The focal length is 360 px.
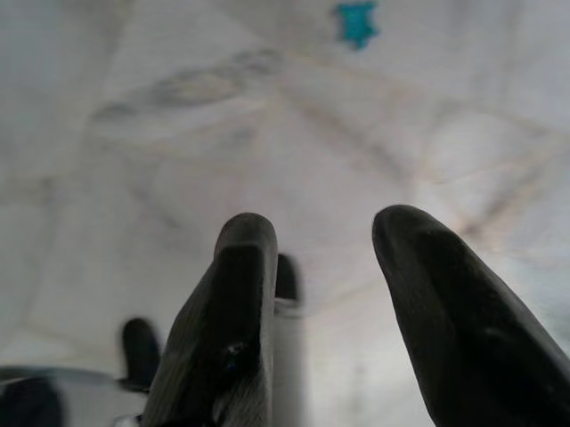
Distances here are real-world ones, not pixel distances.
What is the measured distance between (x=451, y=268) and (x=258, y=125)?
62.0 centimetres

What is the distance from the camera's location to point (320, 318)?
63.0 centimetres

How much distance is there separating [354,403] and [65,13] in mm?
1066

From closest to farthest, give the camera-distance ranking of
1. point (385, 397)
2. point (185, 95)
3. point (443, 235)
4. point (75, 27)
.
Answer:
point (443, 235) → point (385, 397) → point (185, 95) → point (75, 27)

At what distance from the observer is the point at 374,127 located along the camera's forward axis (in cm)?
64.8

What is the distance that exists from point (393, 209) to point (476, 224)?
0.61m

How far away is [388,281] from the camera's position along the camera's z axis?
0.09 meters

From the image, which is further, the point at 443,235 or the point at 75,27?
the point at 75,27

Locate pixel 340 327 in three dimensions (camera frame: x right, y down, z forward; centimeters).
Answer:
(9.6, 20.2, 62.7)

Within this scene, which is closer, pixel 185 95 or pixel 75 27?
pixel 185 95

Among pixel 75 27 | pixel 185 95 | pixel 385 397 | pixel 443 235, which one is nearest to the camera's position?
pixel 443 235

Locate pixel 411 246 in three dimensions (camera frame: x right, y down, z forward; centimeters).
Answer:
(2.7, 0.8, 7.8)

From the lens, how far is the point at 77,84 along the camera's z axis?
0.85 m

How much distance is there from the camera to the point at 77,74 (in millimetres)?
850

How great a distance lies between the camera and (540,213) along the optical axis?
0.63 meters

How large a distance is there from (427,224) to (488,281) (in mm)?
21

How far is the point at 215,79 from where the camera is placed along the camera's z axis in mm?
692

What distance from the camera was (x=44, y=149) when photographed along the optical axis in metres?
0.83

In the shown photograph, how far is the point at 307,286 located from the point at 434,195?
275mm

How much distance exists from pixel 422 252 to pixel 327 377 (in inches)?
24.28

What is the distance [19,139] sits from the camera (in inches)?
33.15

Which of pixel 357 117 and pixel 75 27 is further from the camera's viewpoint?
pixel 75 27

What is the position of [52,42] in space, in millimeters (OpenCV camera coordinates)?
(-559, -408, 865)
